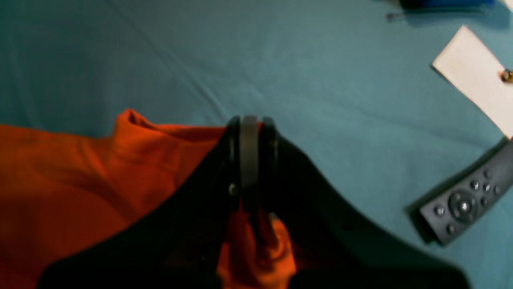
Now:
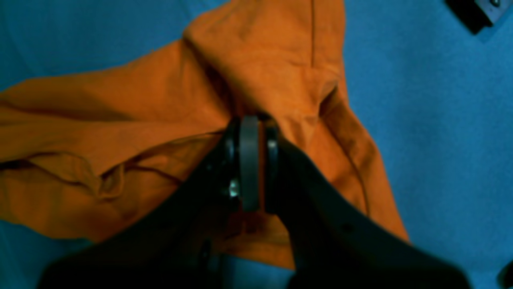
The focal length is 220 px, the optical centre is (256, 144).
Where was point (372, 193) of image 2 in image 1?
out of view
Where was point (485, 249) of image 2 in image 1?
out of view
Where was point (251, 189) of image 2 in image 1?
moved
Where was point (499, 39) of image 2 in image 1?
[440, 252]
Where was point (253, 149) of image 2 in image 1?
moved
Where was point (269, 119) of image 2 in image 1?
moved
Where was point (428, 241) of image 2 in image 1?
out of view
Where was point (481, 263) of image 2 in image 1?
out of view
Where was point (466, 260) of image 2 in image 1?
out of view
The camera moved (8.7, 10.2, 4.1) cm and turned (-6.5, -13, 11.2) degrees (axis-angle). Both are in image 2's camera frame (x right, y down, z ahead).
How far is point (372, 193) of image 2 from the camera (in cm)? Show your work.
Match in image 1: out of view, so can't triangulate
Depth ≈ 11.5 cm
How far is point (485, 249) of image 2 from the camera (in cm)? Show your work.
Match in image 1: out of view, so can't triangulate
Depth ≈ 12.2 cm
